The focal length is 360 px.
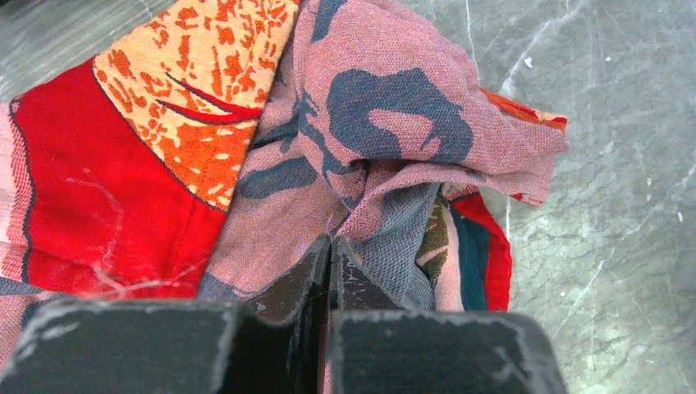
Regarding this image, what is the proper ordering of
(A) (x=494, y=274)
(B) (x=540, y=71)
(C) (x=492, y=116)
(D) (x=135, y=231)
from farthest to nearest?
(B) (x=540, y=71) > (A) (x=494, y=274) > (D) (x=135, y=231) > (C) (x=492, y=116)

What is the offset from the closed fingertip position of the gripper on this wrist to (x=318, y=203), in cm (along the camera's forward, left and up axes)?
(13.1, 1.7, 1.4)

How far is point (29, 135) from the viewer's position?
24.6cm

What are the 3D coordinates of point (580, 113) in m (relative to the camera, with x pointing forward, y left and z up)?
(0.314, -0.209, 0.077)

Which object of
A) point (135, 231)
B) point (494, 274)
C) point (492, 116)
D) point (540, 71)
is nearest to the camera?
point (492, 116)

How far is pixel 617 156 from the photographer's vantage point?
31.1cm

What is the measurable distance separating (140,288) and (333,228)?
0.457 ft

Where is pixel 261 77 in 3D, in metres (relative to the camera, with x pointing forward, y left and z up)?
(0.268, 0.065, 0.092)

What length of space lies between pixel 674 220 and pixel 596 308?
0.11 meters

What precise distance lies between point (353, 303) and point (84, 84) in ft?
0.91

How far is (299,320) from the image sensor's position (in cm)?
6.6

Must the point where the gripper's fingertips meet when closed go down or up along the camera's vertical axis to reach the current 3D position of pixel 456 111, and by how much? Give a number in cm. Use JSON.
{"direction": "up", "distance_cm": 6.6}

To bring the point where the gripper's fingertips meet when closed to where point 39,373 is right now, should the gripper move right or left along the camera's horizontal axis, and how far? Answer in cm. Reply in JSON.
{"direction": "left", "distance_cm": 2.0}

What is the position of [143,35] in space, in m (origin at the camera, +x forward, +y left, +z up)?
(0.251, 0.146, 0.117)

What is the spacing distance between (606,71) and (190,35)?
357 millimetres

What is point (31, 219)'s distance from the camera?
23.4 cm

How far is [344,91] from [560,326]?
25.5 centimetres

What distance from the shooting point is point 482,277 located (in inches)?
11.02

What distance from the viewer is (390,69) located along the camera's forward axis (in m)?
0.21

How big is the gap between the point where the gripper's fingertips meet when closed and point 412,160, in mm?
86

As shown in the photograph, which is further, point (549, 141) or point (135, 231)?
point (135, 231)

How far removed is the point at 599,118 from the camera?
12.38 inches

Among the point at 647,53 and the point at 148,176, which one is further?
the point at 647,53

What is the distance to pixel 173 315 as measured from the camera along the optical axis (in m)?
0.03

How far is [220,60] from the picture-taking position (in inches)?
10.23

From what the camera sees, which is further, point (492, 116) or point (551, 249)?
point (551, 249)

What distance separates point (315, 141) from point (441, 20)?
185mm
